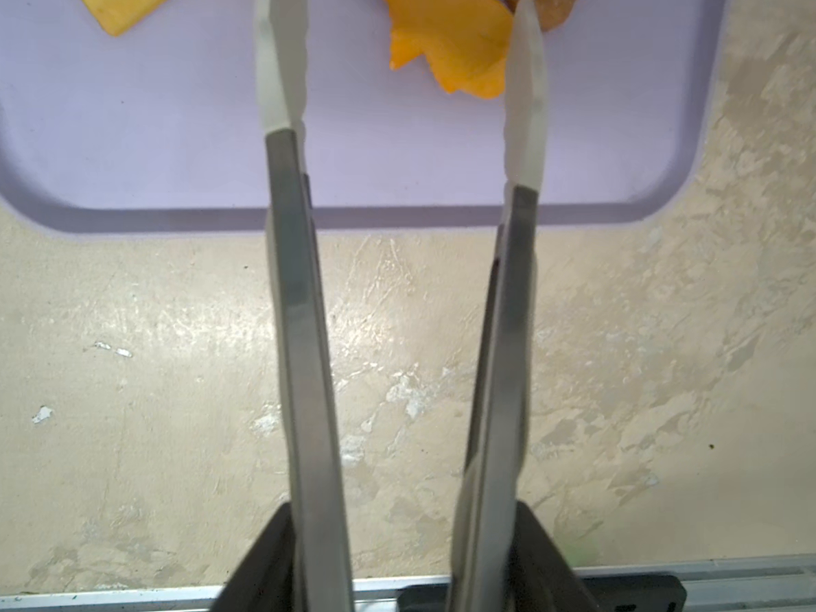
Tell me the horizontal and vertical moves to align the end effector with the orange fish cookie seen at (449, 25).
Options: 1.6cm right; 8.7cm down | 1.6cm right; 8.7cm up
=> 1.6cm right; 8.7cm up
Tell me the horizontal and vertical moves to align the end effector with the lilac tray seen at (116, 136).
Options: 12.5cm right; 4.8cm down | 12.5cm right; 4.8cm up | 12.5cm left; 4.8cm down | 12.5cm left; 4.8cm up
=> 12.5cm left; 4.8cm up
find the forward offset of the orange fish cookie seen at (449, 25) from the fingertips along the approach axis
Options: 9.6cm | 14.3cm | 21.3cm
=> 14.3cm
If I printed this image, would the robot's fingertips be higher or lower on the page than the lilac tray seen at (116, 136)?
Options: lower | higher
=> lower
